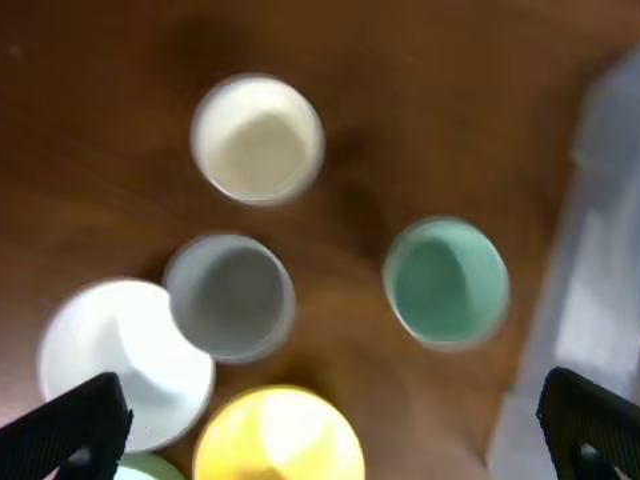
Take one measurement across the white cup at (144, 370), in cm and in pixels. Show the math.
Real size ≈ 12.2 cm
Edges: (57, 313), (203, 408)
Size in the image = √((203 - 57)² + (408 - 313)²) = 174 px
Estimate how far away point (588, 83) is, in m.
0.37
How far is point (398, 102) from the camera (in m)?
0.36
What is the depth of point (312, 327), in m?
0.35
